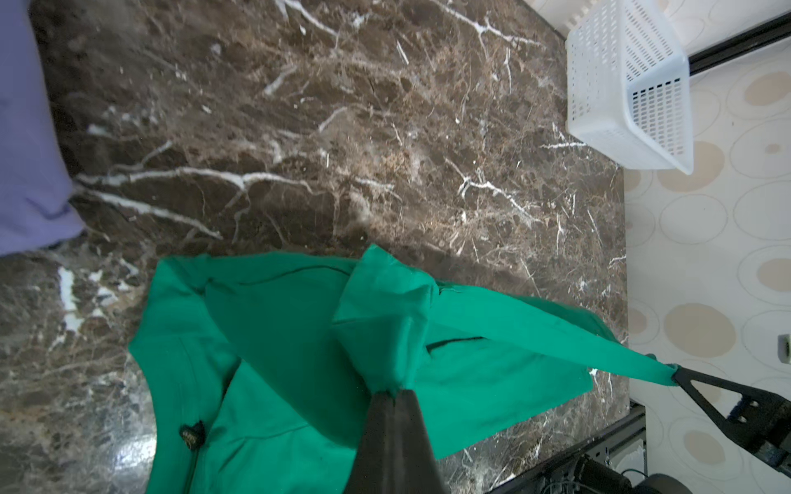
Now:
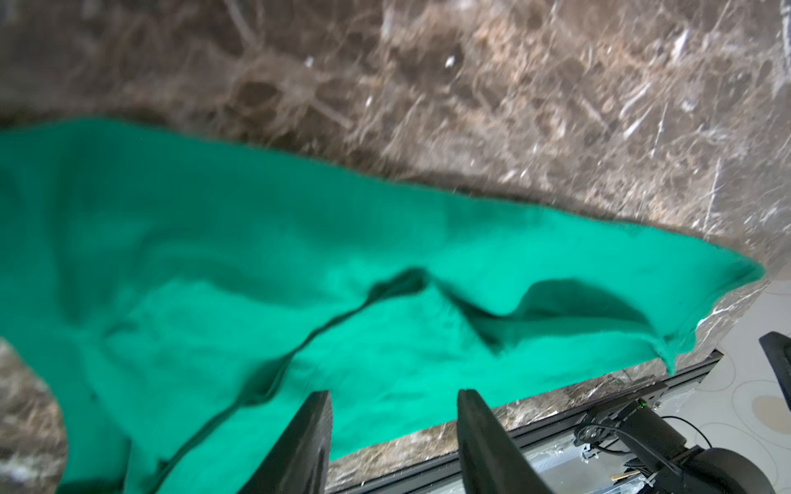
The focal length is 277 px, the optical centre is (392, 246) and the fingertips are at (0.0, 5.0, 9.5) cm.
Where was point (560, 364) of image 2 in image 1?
[487, 409]
